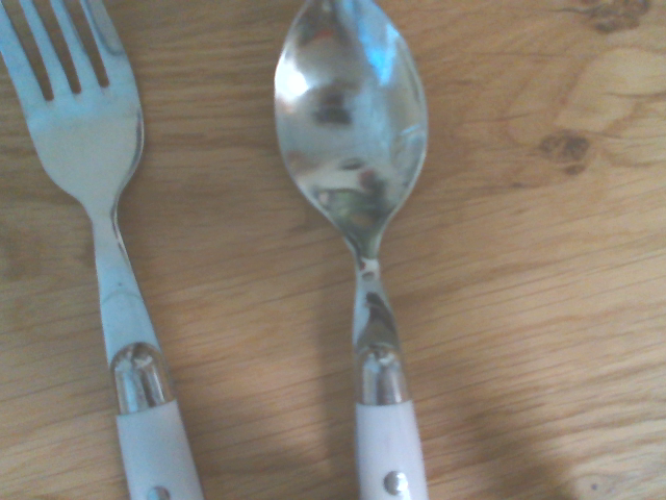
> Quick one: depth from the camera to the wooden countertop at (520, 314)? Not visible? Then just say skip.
About 14.6 centimeters.
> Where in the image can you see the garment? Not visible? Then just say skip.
skip
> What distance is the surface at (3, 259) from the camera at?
About 14.0 centimeters.
